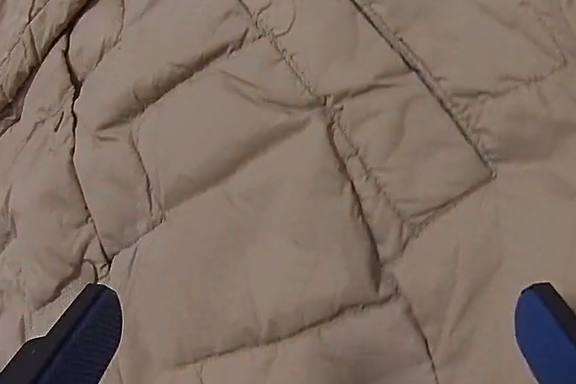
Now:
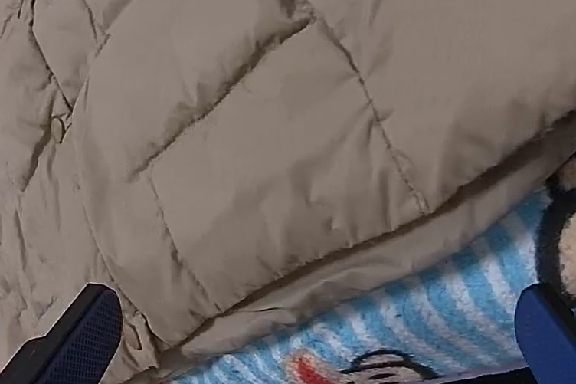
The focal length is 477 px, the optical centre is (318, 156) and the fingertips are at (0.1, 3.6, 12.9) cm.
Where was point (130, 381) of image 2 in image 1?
out of view
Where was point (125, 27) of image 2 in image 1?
[189, 219]
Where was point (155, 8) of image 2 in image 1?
[228, 217]
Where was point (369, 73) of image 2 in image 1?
[442, 364]
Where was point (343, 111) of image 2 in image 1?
out of view
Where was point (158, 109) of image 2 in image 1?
[221, 323]
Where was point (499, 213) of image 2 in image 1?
out of view
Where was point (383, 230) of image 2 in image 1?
out of view
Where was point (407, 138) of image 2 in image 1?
out of view
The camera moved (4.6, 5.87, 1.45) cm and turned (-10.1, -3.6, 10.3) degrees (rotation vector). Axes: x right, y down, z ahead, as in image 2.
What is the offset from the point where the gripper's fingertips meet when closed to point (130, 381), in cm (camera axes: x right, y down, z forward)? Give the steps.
In image 1: out of view, so can't triangulate
Depth by eye ≈ 24.0 cm
Right of the camera ≈ -10.9 cm
Down from the camera ≈ 13.1 cm
Offset = (right, down, depth) - fingertips = (-10.9, 13.1, 24.0) - (0.1, 3.6, 12.9) = (-11.0, 9.5, 11.1) cm
Is that point where the fingertips would close? no
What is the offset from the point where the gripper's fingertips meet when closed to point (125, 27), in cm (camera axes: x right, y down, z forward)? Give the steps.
In image 1: (189, 219)
Lens distortion: too large to triangulate
Depth by eye ≈ 19.7 cm
Right of the camera ≈ -8.7 cm
Down from the camera ≈ -5.9 cm
Offset = (right, down, depth) - fingertips = (-8.7, -5.9, 19.7) - (0.1, 3.6, 12.9) = (-8.8, -9.5, 6.8) cm
Is that point where the fingertips would close? no
